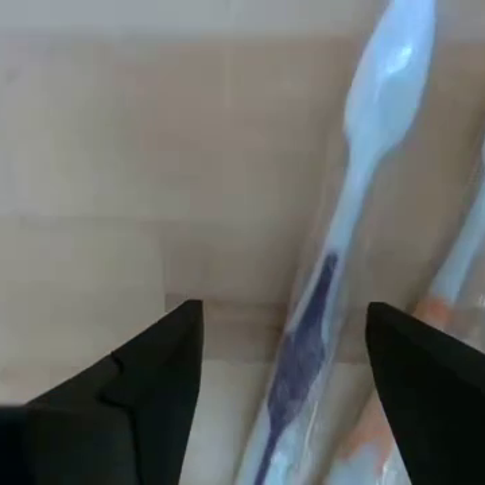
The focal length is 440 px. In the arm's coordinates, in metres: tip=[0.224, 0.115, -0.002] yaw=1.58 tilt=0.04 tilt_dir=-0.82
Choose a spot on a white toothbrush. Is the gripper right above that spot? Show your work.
White toothbrush: at (385, 92)
Spot straight below the gripper: (284, 297)
Error right in the picture ≈ 0.020 m
Error up in the picture ≈ 0.054 m
Picture right, in the arm's axes = (cos(yaw), sin(yaw)) = (cos(1.58), sin(1.58)) = (-0.009, 1.000)
Picture up, in the arm's axes = (-sin(yaw), cos(yaw)) = (-1.000, -0.009)
Move = error right * picture right + error up * picture up = 0.020 * (-0.009, 1.000) + 0.054 * (-1.000, -0.009) = (-0.054, 0.020) m
Goal = tip + move = (0.224, 0.115) + (-0.054, 0.020) = (0.170, 0.135) m
Length of the move = sqrt((-0.054)^2 + 0.020^2) = 0.058 m
Lined up (within 0.02 m)? 0.058 >= 0.02, so no
